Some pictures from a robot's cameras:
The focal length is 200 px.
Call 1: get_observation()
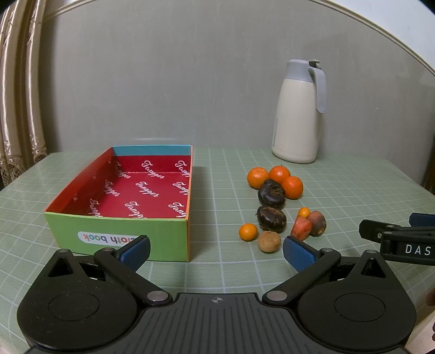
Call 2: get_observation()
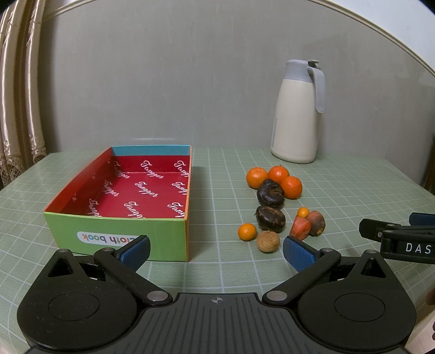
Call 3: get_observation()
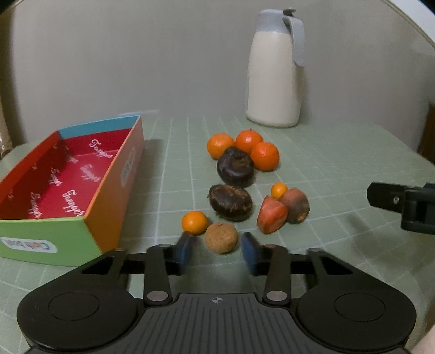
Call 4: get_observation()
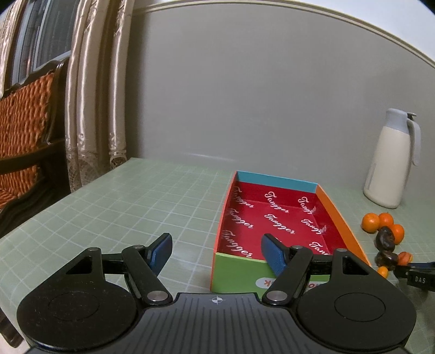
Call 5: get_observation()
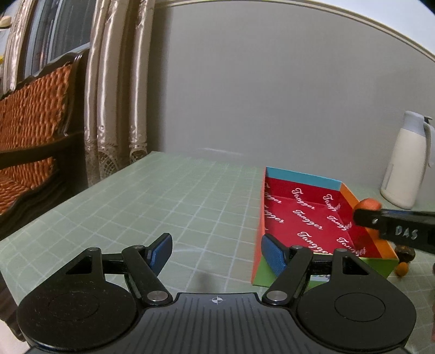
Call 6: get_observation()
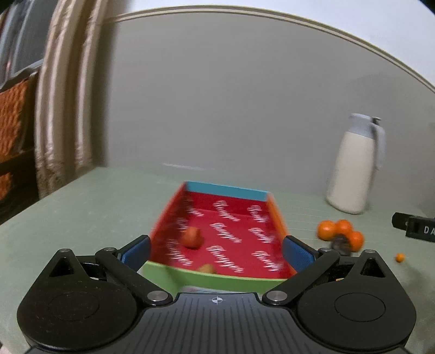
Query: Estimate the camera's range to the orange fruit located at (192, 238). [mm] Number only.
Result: 270
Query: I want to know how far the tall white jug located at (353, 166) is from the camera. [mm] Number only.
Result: 424
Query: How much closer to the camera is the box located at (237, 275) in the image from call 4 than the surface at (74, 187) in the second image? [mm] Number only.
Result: 57
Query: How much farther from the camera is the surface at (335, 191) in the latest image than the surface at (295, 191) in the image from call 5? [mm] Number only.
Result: 106
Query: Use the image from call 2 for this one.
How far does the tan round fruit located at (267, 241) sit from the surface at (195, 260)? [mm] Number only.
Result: 81
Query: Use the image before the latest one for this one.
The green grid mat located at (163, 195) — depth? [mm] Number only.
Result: 351
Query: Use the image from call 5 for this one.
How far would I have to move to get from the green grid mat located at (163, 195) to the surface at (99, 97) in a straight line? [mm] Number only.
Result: 394
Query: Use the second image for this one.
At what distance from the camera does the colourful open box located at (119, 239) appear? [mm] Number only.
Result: 179
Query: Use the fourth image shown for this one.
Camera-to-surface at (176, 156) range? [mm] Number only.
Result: 638
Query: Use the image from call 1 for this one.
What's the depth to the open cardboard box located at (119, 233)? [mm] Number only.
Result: 175
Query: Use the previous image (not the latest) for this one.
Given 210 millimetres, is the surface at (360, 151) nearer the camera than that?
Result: no
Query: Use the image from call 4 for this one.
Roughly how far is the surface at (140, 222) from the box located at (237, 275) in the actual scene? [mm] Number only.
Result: 185
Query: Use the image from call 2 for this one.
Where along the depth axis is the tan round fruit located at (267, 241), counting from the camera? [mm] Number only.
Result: 210
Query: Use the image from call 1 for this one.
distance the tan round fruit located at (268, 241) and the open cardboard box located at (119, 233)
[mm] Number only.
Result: 153
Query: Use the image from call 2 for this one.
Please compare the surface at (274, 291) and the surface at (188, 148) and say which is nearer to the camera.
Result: surface at (274, 291)
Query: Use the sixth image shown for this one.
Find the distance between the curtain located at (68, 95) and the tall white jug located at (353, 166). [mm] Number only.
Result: 847
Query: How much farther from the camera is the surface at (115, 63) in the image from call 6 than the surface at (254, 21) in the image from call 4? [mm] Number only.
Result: 82
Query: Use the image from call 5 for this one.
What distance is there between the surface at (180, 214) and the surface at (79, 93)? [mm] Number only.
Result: 612
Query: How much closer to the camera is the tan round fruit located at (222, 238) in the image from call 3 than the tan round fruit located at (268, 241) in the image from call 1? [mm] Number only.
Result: 62
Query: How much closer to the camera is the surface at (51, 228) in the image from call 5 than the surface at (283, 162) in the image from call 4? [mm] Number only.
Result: 354
